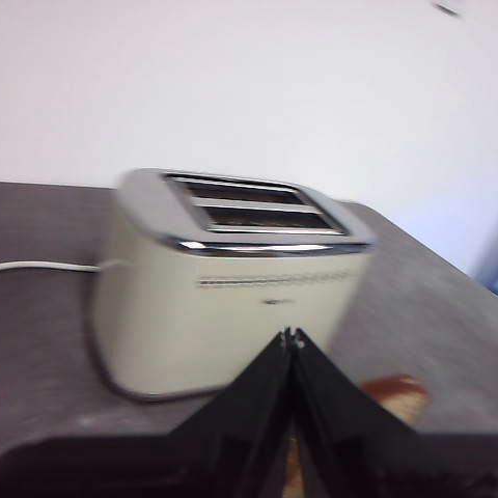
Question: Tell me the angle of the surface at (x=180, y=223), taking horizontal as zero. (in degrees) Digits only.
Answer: 4

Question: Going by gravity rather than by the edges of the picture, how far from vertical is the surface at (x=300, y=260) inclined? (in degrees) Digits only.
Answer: 4

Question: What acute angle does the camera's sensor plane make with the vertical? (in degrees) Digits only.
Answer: 26

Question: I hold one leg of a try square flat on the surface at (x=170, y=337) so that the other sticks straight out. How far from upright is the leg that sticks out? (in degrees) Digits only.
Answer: 89

